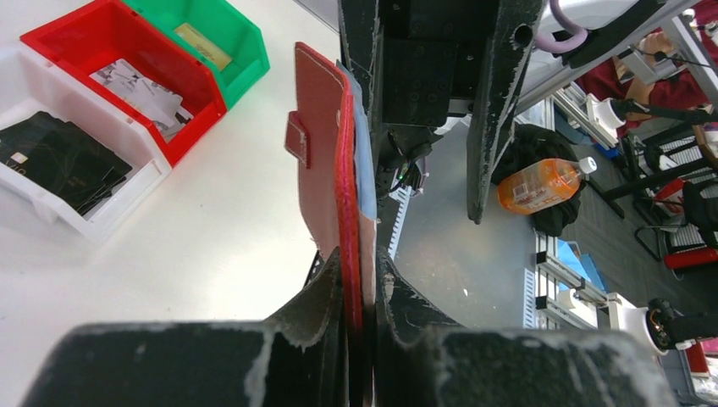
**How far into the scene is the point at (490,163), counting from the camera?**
~15.5 centimeters

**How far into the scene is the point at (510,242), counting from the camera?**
~82.0 centimeters

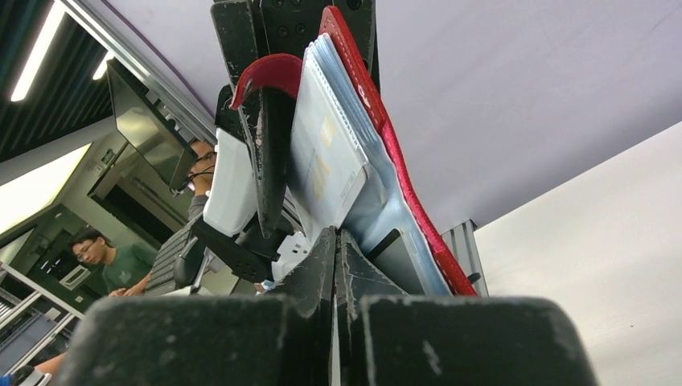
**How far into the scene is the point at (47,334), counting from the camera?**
~271.9 centimeters

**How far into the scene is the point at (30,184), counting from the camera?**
~382.1 centimeters

